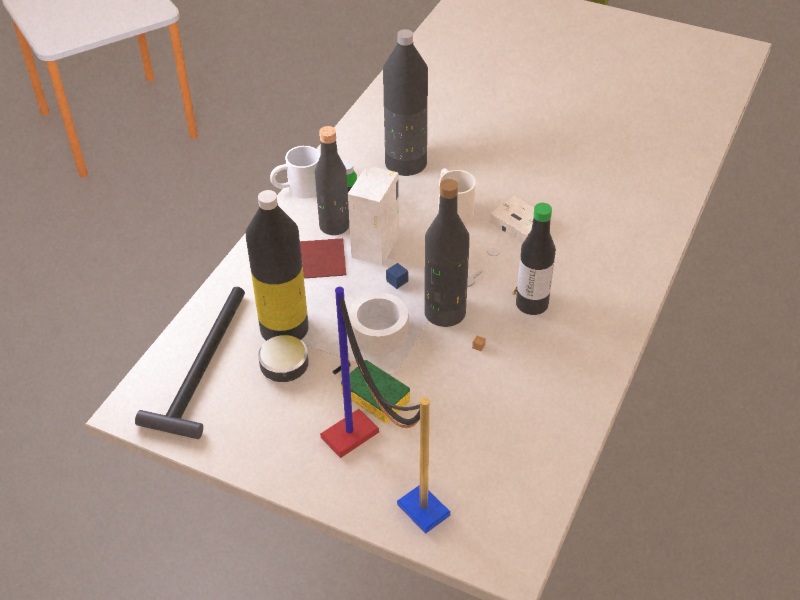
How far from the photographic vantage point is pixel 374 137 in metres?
2.320

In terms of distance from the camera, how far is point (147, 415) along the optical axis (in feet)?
5.814

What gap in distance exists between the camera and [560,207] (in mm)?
2157

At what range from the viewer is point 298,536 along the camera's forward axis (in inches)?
98.86

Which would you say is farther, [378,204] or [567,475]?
[378,204]

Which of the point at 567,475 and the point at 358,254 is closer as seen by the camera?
the point at 567,475

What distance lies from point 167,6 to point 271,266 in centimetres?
177.5

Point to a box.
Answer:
[374, 215]

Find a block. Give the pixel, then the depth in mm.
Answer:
(397, 275), 1987 mm

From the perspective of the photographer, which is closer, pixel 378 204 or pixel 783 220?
pixel 378 204

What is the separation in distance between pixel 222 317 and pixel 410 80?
58.0 cm

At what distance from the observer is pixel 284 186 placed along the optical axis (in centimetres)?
217.8

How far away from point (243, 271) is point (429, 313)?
14.74 inches

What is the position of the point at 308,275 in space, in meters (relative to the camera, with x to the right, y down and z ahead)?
(-0.172, -0.046, 2.026)

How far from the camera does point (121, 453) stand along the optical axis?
2.679 m

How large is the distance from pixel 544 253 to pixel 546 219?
0.229 ft

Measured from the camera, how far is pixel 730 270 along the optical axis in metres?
3.103

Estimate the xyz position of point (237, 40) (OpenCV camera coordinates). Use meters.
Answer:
(-0.597, -0.953, 3.951)

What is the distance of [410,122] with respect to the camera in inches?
83.93
